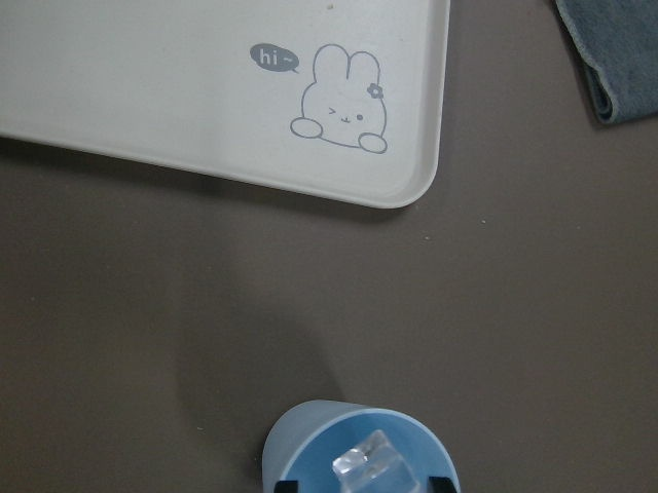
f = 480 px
(1) Next: pixel (318, 125) or pixel (49, 325), which is closer to the camera?
Solution: Pixel (49, 325) is nearer.
